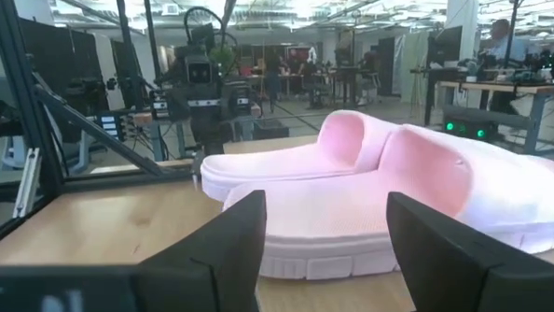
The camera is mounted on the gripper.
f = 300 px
What's the lateral misalignment of the slide seen at <345, 152> relative to the jaws?
(1) 33 mm left
(2) 33 mm right
(2) 33 mm right
How far does the arm still need to advance before the fingertips are even with the slide seen at <345, 152>?
(1) 615 mm
(2) 315 mm
(3) 162 mm
(4) 83 mm
(3) 162 mm
